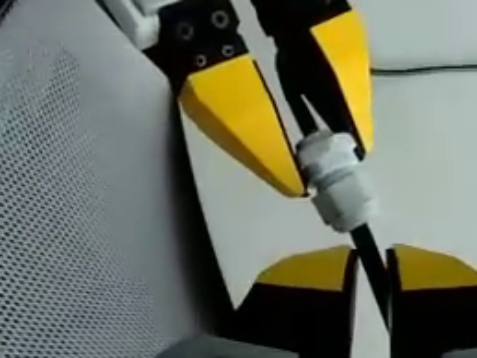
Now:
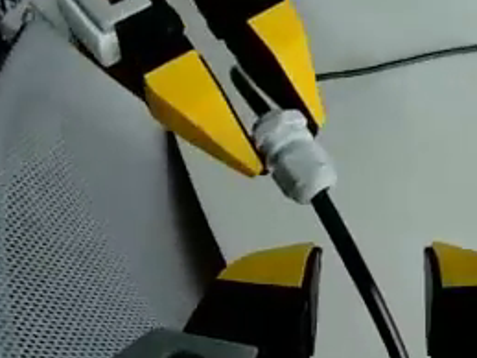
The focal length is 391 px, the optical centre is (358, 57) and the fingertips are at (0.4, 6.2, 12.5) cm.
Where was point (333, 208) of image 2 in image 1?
[370, 239]
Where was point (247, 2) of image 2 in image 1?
[311, 5]
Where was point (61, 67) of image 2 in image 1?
[74, 15]
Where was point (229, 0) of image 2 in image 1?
[291, 0]
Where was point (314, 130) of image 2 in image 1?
[360, 155]
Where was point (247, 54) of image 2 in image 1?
[304, 64]
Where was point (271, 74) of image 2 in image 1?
[327, 91]
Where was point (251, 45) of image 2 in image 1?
[310, 55]
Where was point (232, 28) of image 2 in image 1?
[291, 32]
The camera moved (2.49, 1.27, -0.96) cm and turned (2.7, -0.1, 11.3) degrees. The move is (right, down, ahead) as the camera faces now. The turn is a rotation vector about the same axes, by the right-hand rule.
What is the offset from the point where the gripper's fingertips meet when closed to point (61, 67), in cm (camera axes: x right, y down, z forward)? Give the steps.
In image 1: (74, 15)
Lens distortion: large, but it has little effect on this depth
With the camera's turn undone = (74, 15) rotated by (-2.7, 0.1, -11.3) degrees = (74, 90)
Shift in y = 90 - 67 = 23 px
Pixels from centre = 90 - 57 = 33 px
Depth = (focal length * move down - pixels from centre * move ahead) / shift = (391 * 1.27 - 33 * (-0.96)) / 23 = (496.57 - (-31.68)) / 23 = 528.25 / 23 = 23.0 cm
Right of the camera ~ -22.2 cm
Down from the camera ~ 0.7 cm
From the fingertips = (right, down, depth) - fingertips = (-22.2, 0.7, 23.0) - (0.4, 6.2, 12.5) = (-22.6, -5.5, 10.5) cm
Between the fingers? no
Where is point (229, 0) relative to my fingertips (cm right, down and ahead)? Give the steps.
In image 1: (291, 0)
Lens distortion: too large to triangulate
Depth by eye ~ 13.9 cm
Right of the camera ~ -4.8 cm
Down from the camera ~ -2.1 cm
From the fingertips = (right, down, depth) - fingertips = (-4.8, -2.1, 13.9) - (0.4, 6.2, 12.5) = (-5.2, -8.3, 1.4) cm
Between the fingers? no
